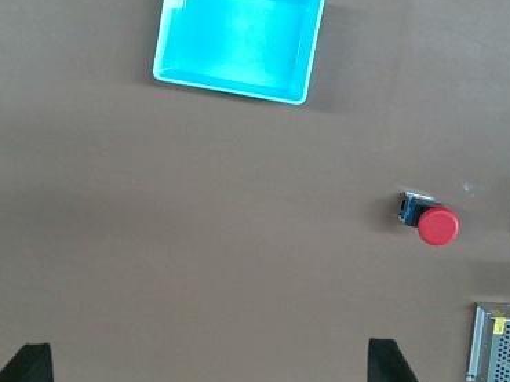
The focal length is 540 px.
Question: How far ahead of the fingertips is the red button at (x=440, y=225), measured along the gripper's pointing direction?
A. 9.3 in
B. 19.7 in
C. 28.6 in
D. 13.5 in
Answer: D

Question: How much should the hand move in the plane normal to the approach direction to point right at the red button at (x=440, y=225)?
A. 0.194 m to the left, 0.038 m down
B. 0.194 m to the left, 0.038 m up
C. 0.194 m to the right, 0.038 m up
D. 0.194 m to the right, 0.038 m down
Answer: D

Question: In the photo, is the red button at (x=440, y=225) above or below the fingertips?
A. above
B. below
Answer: A

